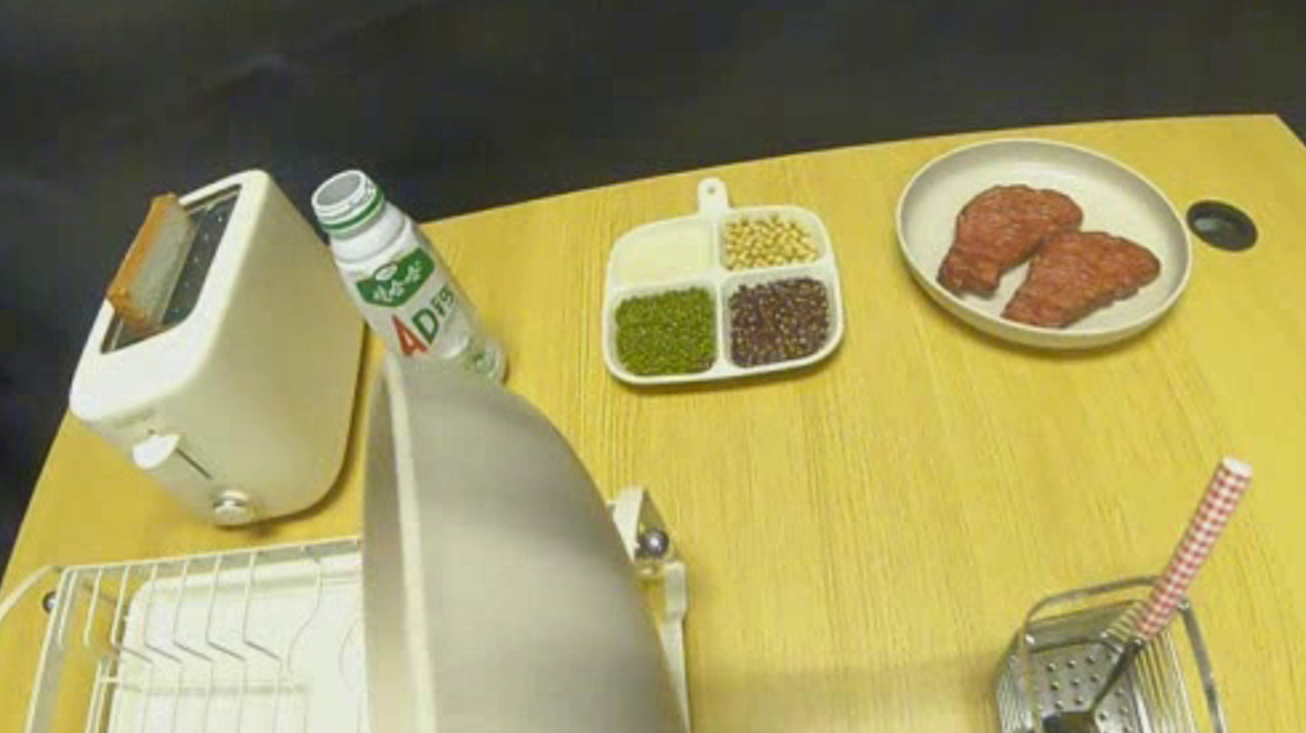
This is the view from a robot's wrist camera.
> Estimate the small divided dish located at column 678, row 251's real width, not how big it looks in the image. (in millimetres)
~158 millimetres
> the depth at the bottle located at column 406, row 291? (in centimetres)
~47.7 centimetres
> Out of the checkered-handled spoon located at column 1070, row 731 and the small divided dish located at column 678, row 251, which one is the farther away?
The small divided dish
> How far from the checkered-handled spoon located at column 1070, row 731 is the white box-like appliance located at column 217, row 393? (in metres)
~0.485 metres
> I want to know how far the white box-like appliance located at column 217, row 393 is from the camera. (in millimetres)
~447 millimetres
